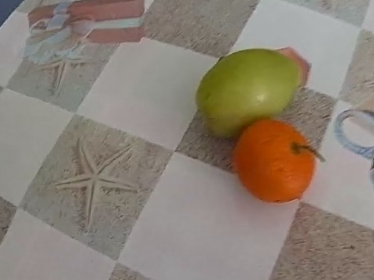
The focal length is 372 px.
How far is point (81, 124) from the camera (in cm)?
18.5
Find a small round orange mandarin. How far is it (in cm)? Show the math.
Location: (275, 160)
Edge pixels: (237, 138), (310, 185)
Span in pixels = sqrt((310 - 237)^2 + (185 - 138)^2) = 87 px
Actual span: about 3.6 cm
Distance = focal length * actual span / span in pixels = 372 * 3.6 / 87 = 15.4 cm
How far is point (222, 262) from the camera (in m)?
0.16
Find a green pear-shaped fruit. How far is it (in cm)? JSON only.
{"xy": [248, 91], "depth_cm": 15.2}
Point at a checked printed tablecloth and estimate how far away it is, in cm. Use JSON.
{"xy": [174, 251], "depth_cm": 16.1}
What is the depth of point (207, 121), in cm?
16.3
